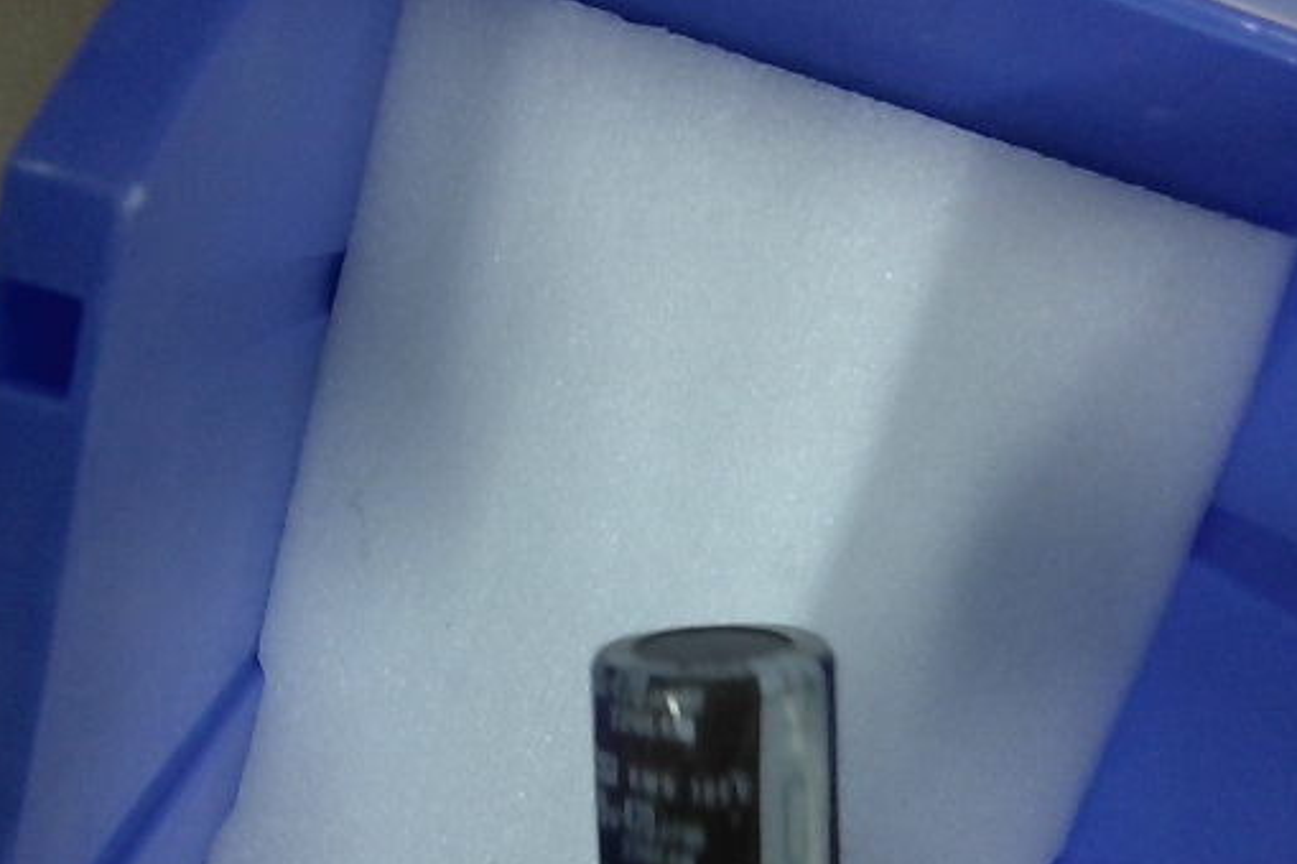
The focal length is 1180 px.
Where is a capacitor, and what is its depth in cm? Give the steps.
Location: (717, 781)
Opposite edges: (601, 862), (838, 854)
Size in the image = sqrt((838 - 601)**2 + (862 - 854)**2) = 237 px
Actual size ~ 2.9 cm
Depth = focal length * actual size / size in the image = 1180 * 2.9 / 237 = 14.4 cm
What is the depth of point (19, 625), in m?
0.119
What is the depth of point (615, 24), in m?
0.216
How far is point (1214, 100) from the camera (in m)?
0.196
